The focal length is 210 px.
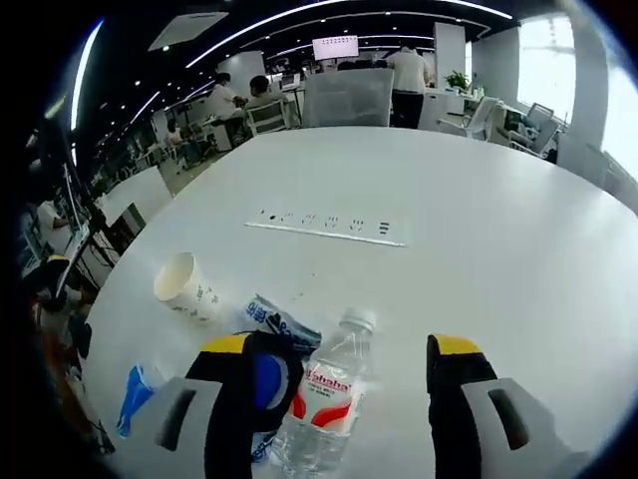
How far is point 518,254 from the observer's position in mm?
247

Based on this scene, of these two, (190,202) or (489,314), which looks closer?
(489,314)

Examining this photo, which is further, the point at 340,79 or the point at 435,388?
the point at 340,79

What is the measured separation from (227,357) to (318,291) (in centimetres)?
18.7

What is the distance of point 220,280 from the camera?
0.289 metres

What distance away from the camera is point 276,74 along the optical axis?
8.569 feet

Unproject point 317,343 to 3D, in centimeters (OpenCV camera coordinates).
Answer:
(-2.0, 9.7, 18.9)

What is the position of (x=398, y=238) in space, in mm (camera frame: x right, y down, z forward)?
(89, -9, 306)

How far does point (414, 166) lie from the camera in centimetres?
46.2

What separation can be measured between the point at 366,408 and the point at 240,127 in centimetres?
402.3

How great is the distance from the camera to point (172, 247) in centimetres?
36.9

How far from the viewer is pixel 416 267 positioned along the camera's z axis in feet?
0.872

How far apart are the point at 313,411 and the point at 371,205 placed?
0.325 m

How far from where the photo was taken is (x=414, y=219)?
33.2 centimetres

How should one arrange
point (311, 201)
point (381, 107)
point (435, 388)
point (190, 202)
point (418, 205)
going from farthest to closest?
point (381, 107), point (190, 202), point (311, 201), point (418, 205), point (435, 388)

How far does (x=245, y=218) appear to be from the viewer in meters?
0.396

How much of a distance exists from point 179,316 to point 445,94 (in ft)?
10.069
